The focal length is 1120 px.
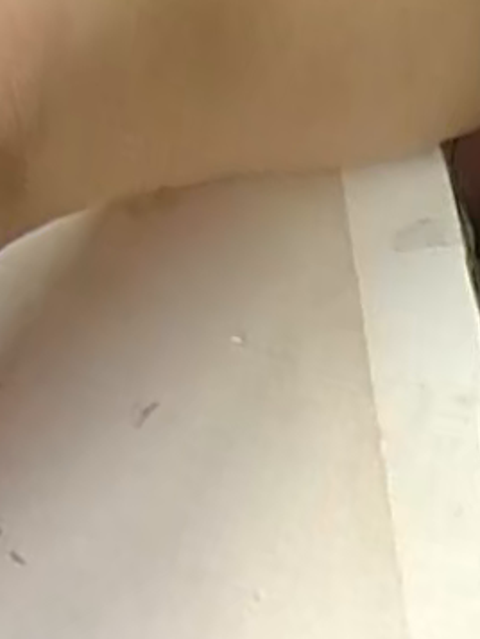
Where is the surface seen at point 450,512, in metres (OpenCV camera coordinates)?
(0.042, 0.038, 0.222)

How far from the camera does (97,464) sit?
231 mm

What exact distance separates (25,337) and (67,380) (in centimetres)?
1.4

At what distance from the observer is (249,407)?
9.33 inches

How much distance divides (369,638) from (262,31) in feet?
0.39

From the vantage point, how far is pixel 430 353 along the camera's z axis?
242mm

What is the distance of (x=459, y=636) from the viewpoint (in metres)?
0.21

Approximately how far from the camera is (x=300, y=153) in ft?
0.81

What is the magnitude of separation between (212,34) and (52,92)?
1.38 inches

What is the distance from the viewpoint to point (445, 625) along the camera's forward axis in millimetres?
209

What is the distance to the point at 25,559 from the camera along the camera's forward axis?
0.22 metres

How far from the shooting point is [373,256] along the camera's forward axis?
0.839 feet

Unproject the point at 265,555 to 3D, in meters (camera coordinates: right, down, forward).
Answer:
(0.005, 0.046, 0.218)

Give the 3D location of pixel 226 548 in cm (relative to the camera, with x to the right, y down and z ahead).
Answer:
(-0.2, 4.4, 21.9)

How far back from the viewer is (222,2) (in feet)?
0.72

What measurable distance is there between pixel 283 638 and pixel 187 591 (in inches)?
0.80
